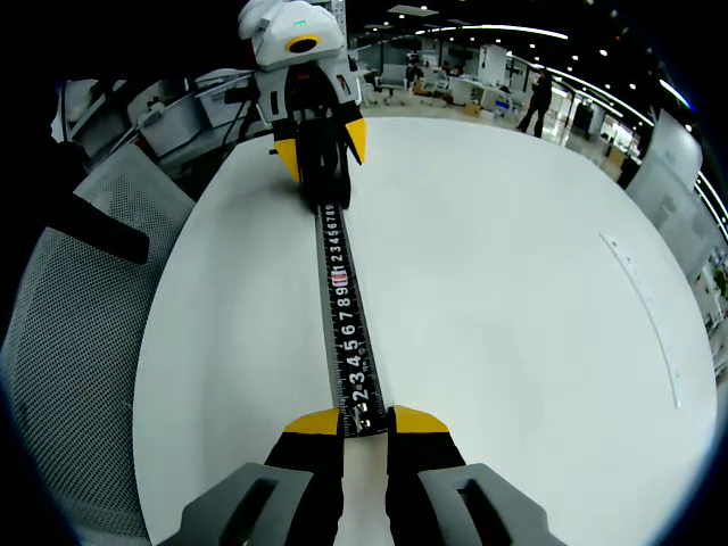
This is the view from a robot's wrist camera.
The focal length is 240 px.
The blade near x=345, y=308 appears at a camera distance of 0.154m.
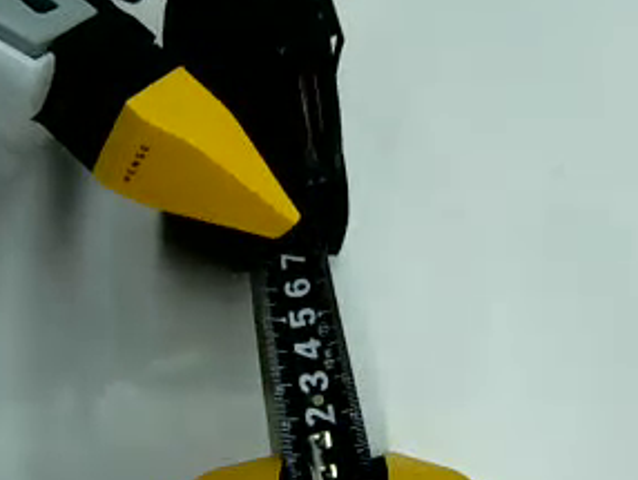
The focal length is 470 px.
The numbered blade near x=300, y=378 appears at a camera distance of 0.117m.
